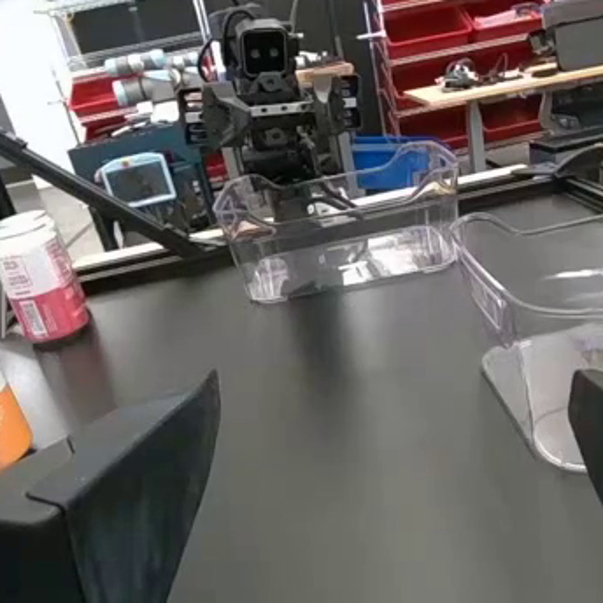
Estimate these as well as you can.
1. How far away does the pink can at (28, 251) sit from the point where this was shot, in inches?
Close to 22.7 in.
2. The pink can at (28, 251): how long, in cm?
14.2 cm or so.
